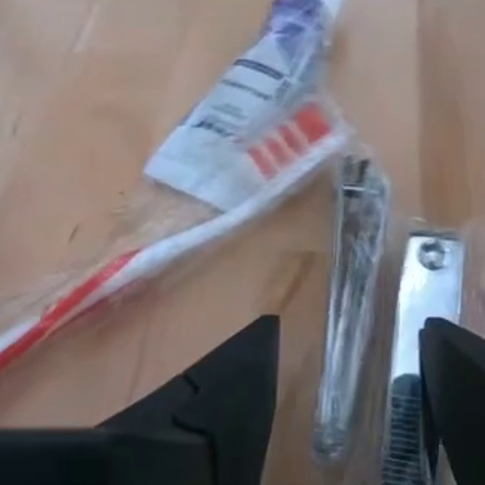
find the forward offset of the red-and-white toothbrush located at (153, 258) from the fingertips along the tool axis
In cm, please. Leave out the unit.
3.6
